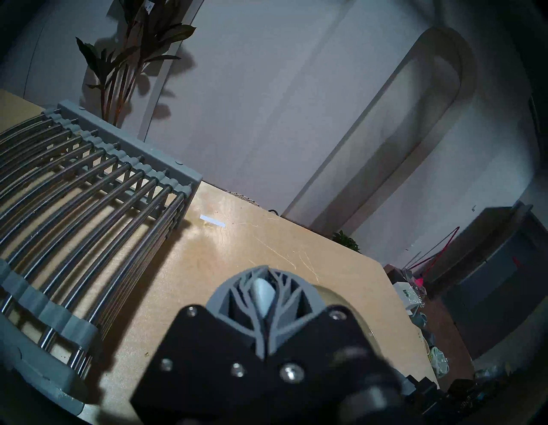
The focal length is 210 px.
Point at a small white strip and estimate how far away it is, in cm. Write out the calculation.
Position in the image: (212, 221)
Edges: (200, 216), (225, 225)
Size in the image = sqrt((225 - 200)**2 + (225 - 216)**2) = 27 px
Actual size ~ 4.4 cm
Distance = focal length * actual size / size in the image = 210 * 4.4 / 27 = 34.2 cm
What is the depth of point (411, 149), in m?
1.825
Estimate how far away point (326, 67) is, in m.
1.231
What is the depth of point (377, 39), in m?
1.128
